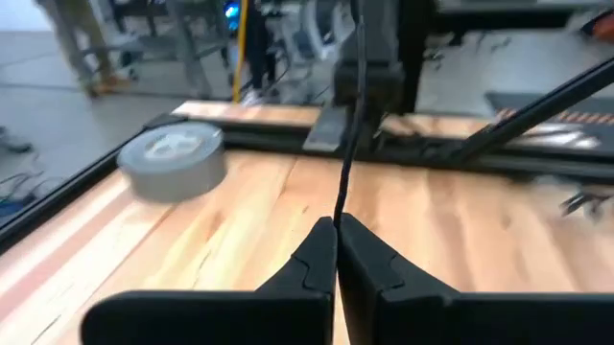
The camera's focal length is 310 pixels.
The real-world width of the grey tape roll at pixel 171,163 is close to 5.0 inches.
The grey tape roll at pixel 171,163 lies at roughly 15.4 inches from the camera.
